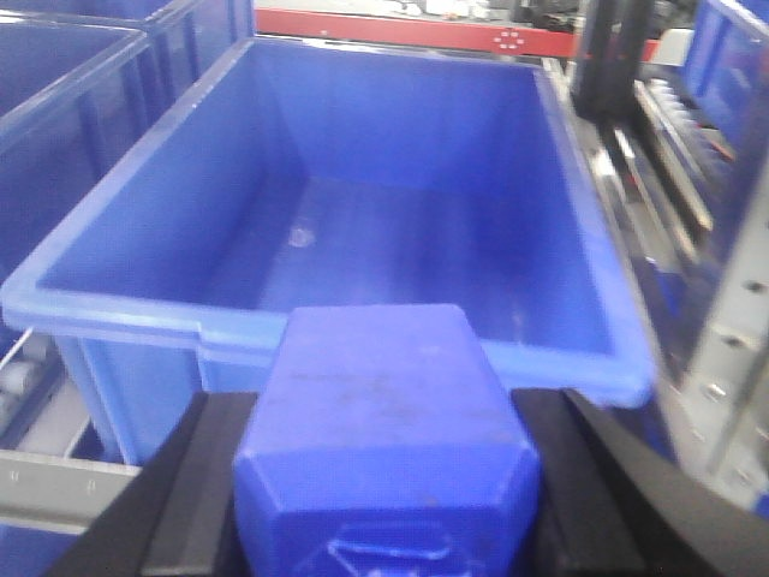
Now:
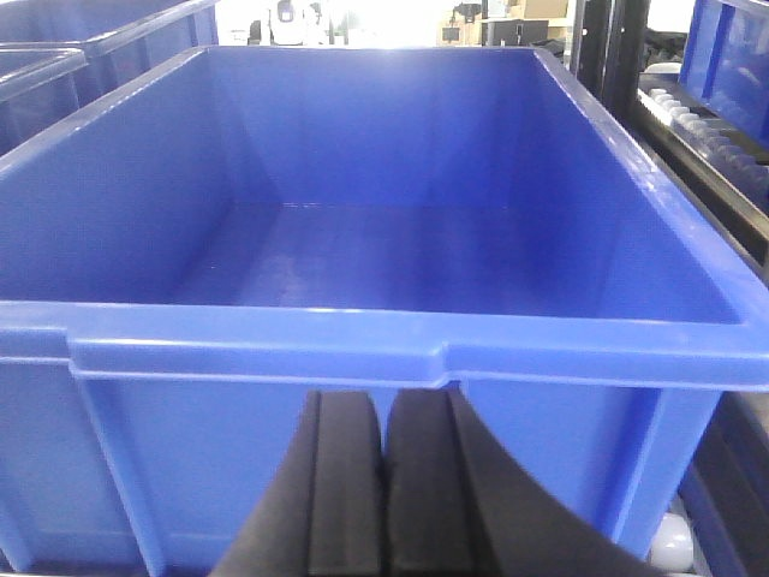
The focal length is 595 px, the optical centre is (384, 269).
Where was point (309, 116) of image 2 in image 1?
[337, 106]
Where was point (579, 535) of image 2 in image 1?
on the gripper
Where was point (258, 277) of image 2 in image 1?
[288, 248]
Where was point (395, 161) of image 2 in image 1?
[409, 150]
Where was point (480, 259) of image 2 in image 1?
[471, 246]
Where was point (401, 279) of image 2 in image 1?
[405, 259]
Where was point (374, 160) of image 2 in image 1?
[390, 148]
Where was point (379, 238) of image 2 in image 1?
[389, 219]
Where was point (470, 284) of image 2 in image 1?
[460, 268]
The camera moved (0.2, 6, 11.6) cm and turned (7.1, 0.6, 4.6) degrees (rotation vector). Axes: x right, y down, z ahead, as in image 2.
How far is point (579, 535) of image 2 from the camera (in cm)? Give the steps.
Match in image 1: it moves with the camera, so can't triangulate
Estimated depth ≈ 7.0 cm
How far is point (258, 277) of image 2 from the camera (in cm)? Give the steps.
Match in image 1: (288, 248)
Lens distortion: small
Without the rotation = (288, 248) rotated by (-7.1, -0.6, -4.6) degrees = (283, 330)
Shift in y = 330 - 277 = 53 px
Pixels from centre = 330 - 269 = 61 px
Depth = (focal length × move down - pixels from centre × move ahead) / shift = (595 × 6 - 61 × 11.6) / 53 = (3570 - 707.6) / 53 = 2862.4 / 53 = 54.0 cm
